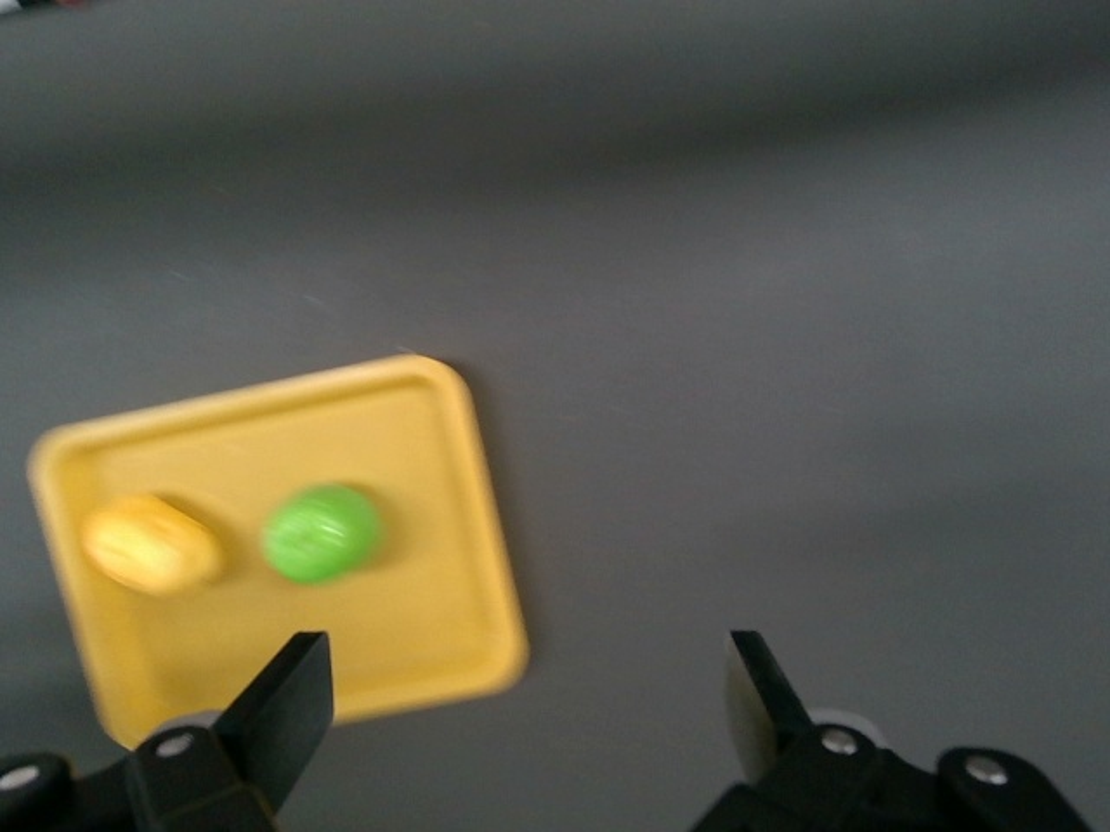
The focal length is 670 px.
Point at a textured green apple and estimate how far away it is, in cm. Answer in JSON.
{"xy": [325, 533], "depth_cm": 48.8}
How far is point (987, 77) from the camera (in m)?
0.51
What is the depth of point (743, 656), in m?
0.14
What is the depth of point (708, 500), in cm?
53.6
